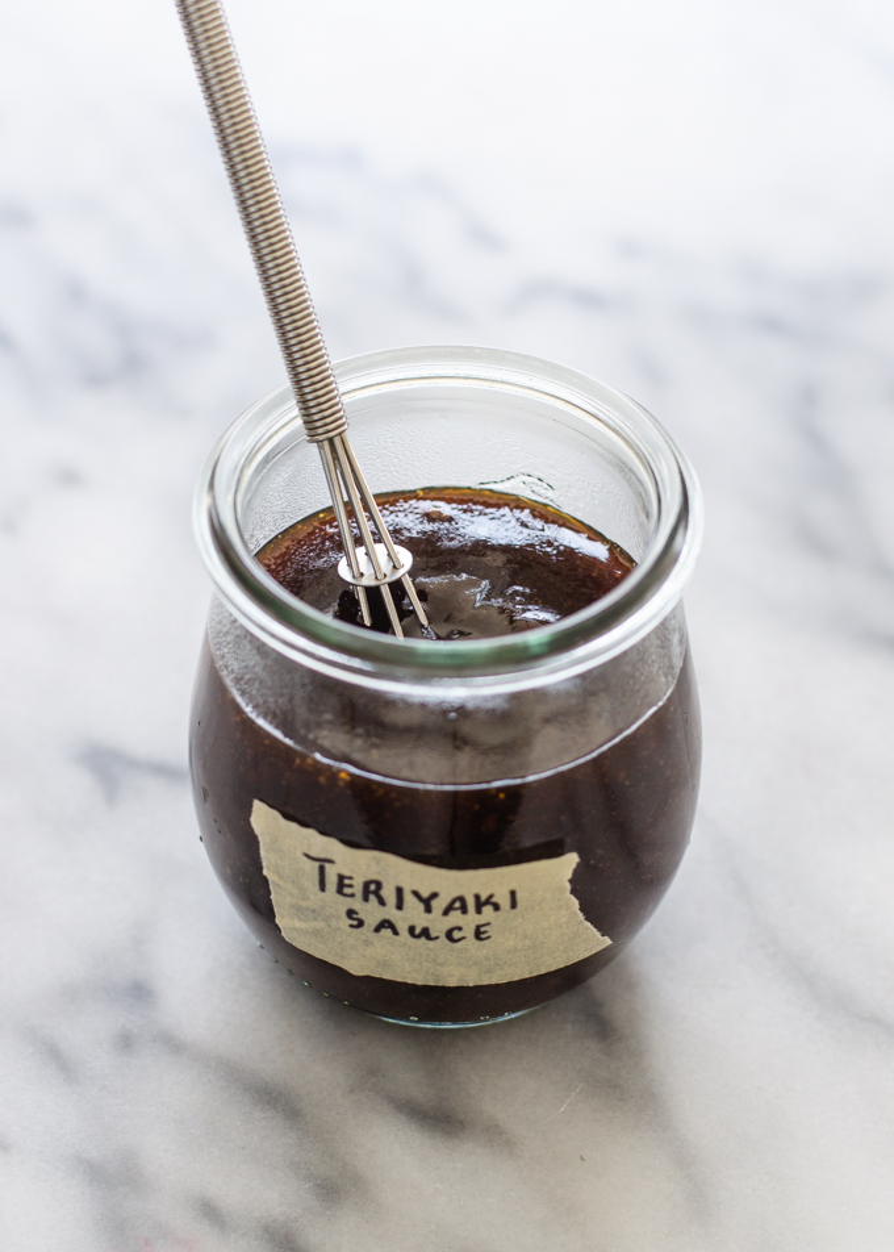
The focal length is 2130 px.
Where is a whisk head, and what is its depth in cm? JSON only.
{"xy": [370, 550], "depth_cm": 30.4}
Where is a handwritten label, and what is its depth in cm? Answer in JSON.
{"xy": [420, 910], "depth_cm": 29.8}
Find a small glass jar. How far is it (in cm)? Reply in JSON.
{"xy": [448, 742], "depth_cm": 29.1}
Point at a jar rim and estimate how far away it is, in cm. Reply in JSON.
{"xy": [471, 654], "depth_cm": 27.6}
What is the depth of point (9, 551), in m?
0.42
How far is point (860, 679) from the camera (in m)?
0.40
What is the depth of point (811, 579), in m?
0.42
